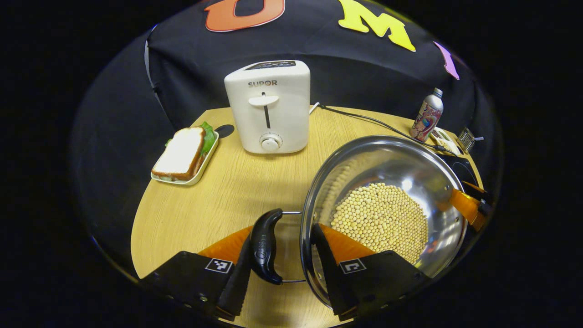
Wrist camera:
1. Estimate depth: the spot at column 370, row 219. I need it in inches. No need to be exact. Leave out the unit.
6
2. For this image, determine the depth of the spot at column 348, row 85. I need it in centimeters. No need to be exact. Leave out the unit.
40
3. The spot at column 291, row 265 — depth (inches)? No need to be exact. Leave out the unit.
5
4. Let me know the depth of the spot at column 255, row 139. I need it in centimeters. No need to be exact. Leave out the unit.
21
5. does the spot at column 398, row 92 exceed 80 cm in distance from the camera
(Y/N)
N.
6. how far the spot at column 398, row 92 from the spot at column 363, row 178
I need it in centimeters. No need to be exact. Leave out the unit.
49
